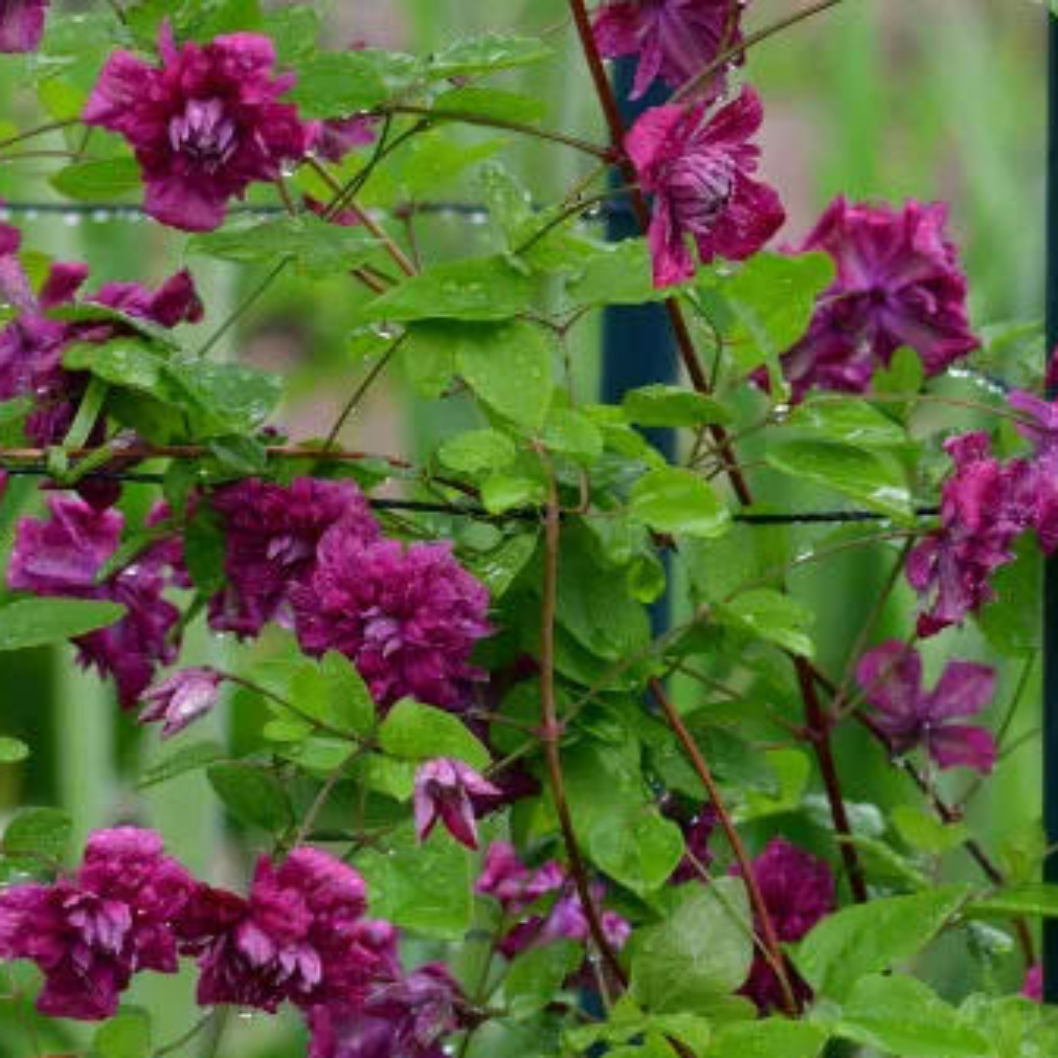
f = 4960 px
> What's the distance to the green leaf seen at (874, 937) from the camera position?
approx. 0.986 metres
